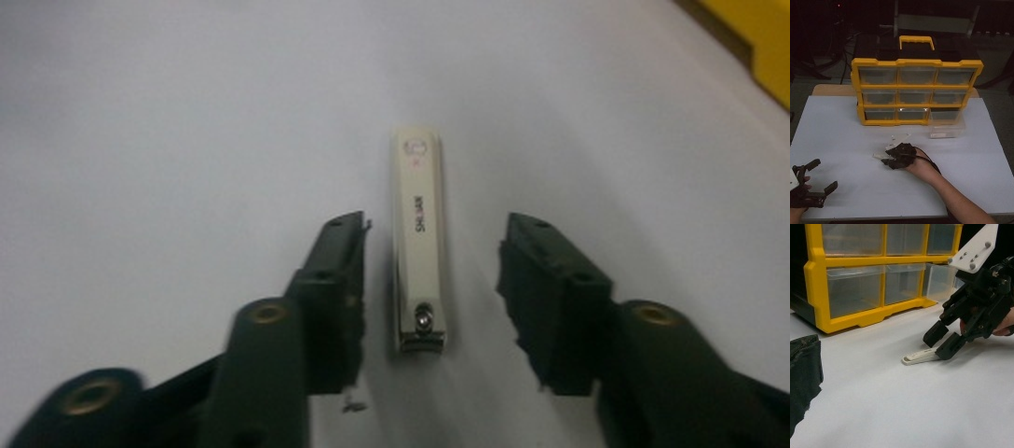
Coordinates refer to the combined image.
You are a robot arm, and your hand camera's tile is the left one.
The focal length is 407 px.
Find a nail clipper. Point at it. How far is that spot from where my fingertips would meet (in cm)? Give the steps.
Where the fingertips would meet: pixel (426, 247), depth ≈ 11.2 cm
Nail clipper: pixel (418, 247), depth ≈ 10.9 cm
Forward = object depth - fingertip depth = 10.9 - 11.2 = -0.3 cm
Right of the fingertips ≈ -0.2 cm
Down from the fingertips ≈ 0.0 cm
Distance = √(forward² + right² + down²) = √((-0.3)² + (-0.2)² + 0.0²) = 0.4 cm
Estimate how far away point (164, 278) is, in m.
0.115
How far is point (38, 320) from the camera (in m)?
0.109
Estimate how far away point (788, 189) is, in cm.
13.1
